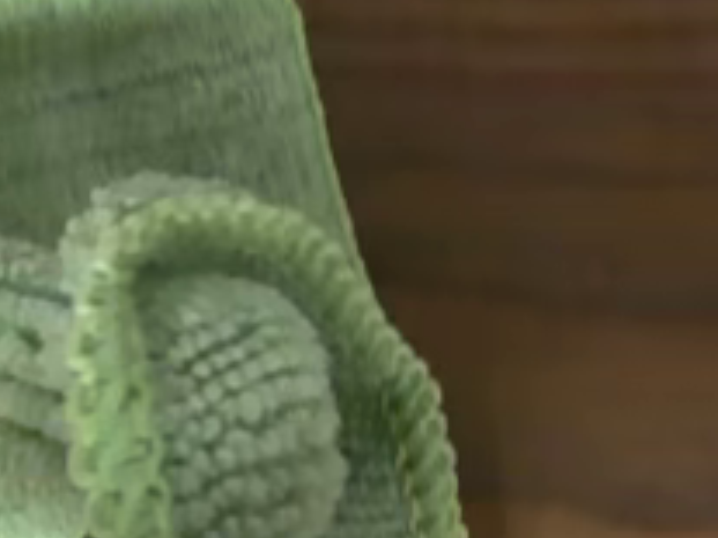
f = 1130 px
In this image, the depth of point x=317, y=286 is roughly 4.6 in.
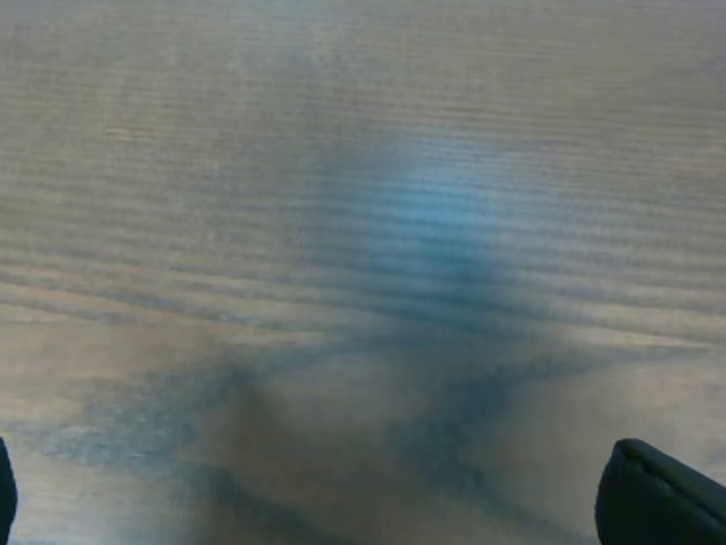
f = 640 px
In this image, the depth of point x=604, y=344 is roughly 8.9 in.
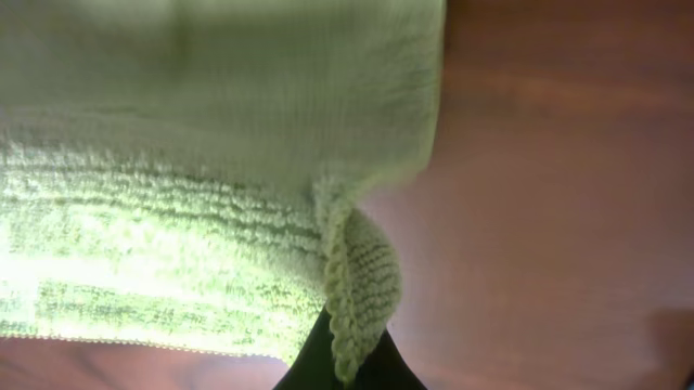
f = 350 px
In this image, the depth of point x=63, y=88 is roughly 8.6 in.
